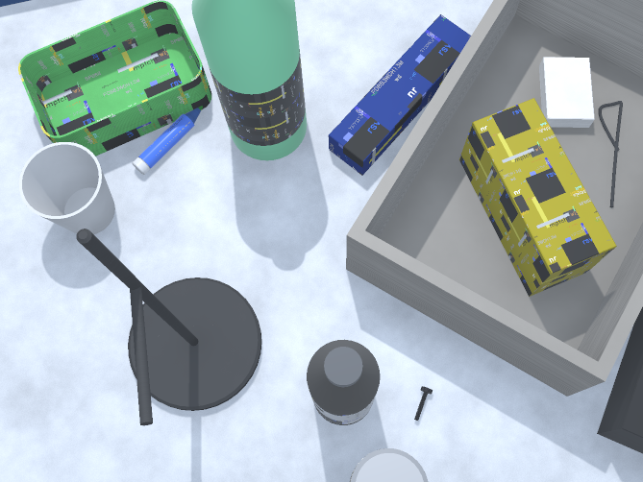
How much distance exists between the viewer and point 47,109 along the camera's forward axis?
0.89 metres

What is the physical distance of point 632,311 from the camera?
688 millimetres

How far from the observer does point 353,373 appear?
60.1 cm

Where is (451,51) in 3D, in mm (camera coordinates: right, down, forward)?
(144, -210, 861)

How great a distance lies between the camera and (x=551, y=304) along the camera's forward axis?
2.659 feet

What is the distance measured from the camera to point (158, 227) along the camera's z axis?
2.792ft

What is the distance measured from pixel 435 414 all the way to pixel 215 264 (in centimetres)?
27.9

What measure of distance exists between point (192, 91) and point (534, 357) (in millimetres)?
453

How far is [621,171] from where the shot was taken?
853mm

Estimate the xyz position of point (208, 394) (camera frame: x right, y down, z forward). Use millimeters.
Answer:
(-114, 154, 781)

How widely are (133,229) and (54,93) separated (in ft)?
0.64

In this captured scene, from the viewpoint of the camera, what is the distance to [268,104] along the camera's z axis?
746mm

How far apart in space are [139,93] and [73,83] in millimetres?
80

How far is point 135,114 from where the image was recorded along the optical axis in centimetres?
83.8
